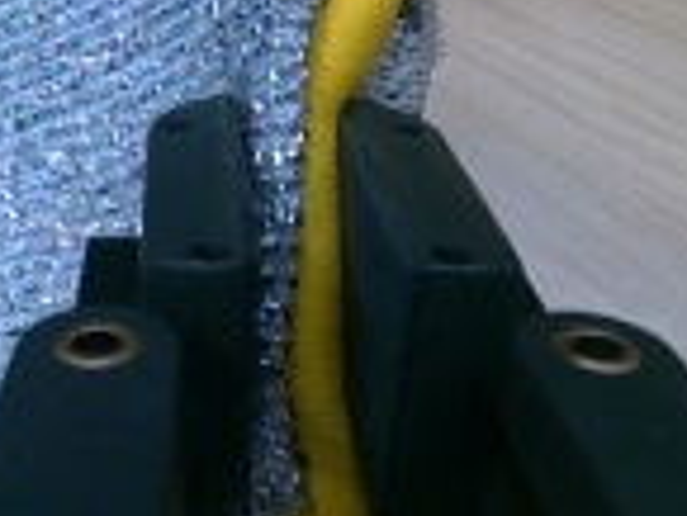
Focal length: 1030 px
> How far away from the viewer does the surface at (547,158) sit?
From the lens, the surface at (547,158) is about 233 mm away.
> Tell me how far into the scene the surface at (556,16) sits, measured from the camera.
Looking through the camera, the surface at (556,16) is about 251 mm away.
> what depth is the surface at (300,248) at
The distance from the camera to the surface at (300,248) is 97 mm.
